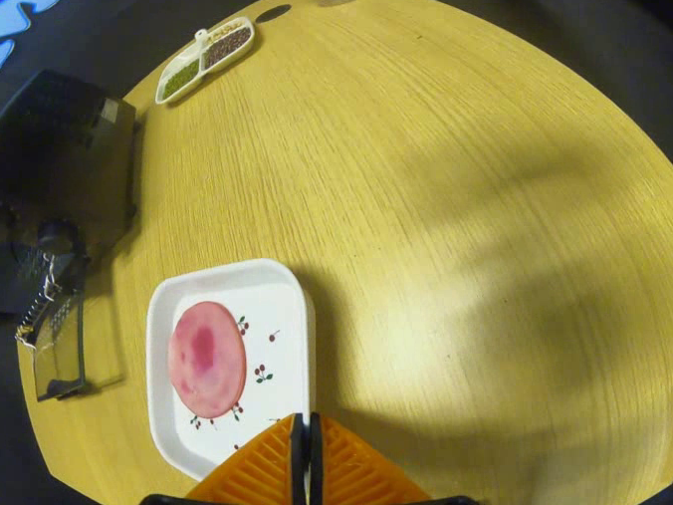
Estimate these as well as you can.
Straight-line distance, the point at (73, 133) to the white square plate seen at (280, 322)?
Answer:
Approximately 33.3 cm.
Along the viewing direction, how far away is the point at (231, 189)?
Answer:
Approximately 22.1 cm.
What's the camera depth reading for the white square plate seen at (280, 322)?
Answer:
Approximately 17.2 cm.
Distance between the point at (268, 444) and the point at (421, 398) please
Answer:
Approximately 7.4 cm.
Compare the depth of the point at (237, 403) and the point at (524, 262); which is closer to the camera?
Answer:
The point at (524, 262).
Tell me the distance between the point at (241, 259) and the point at (524, 262).
Answer:
Approximately 16.3 cm.
How far apart, point to point, are the point at (237, 403) and the point at (231, 189)?
Answer:
Approximately 16.8 cm.
